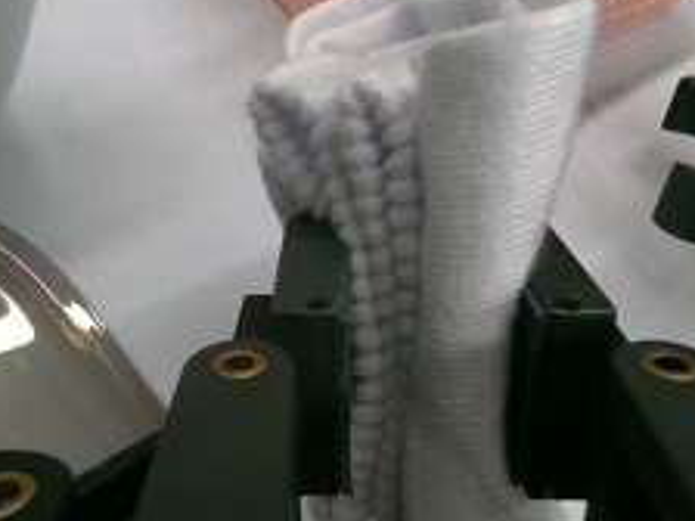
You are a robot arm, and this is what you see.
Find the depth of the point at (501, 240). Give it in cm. I'd estimate 8.3 centimeters.
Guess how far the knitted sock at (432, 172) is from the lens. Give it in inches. 3.3 inches or so.
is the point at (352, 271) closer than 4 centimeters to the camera No.
